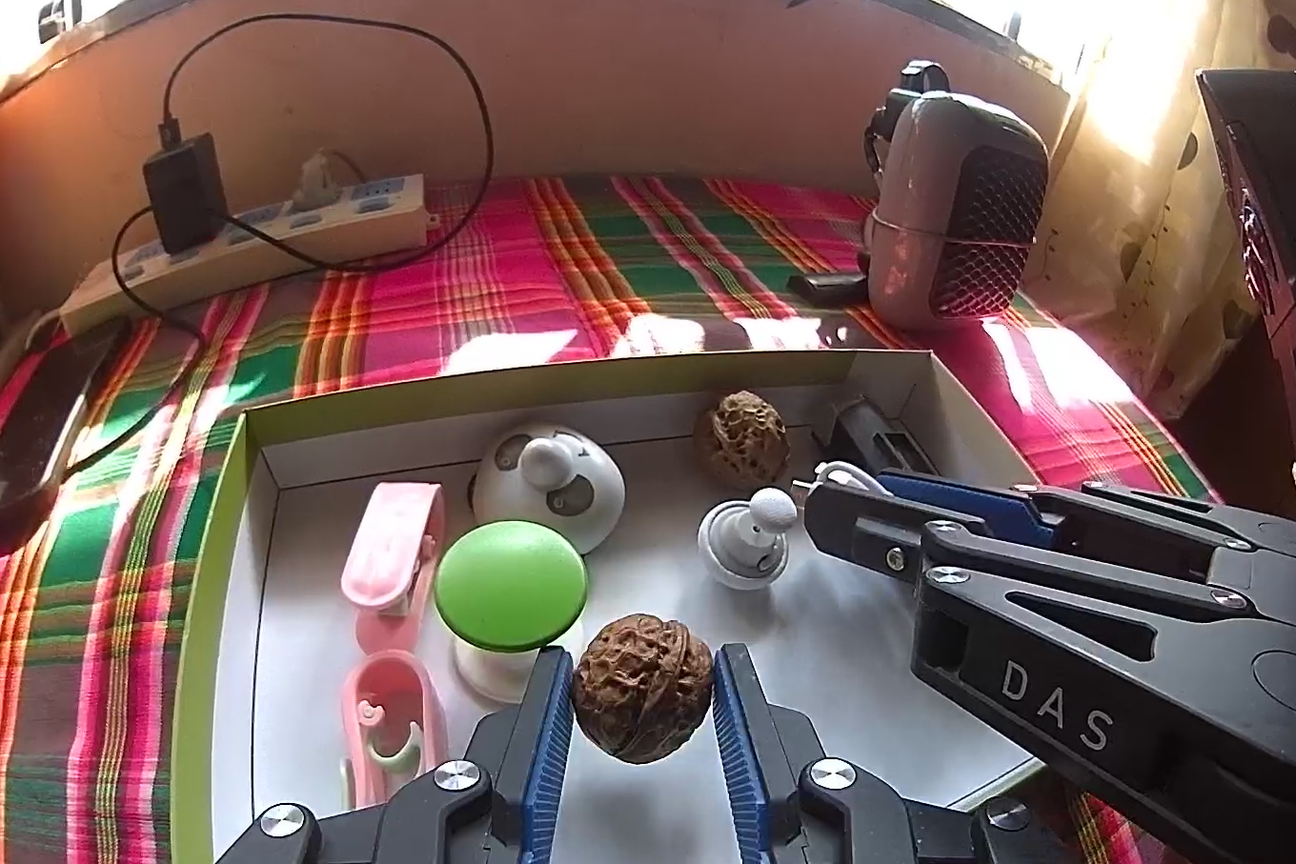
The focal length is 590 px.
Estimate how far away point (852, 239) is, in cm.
37.0
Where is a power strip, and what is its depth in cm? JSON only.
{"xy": [383, 215], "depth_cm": 27.0}
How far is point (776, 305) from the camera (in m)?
0.280
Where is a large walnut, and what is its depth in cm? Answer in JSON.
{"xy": [642, 684], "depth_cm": 10.6}
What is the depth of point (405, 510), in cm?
14.1
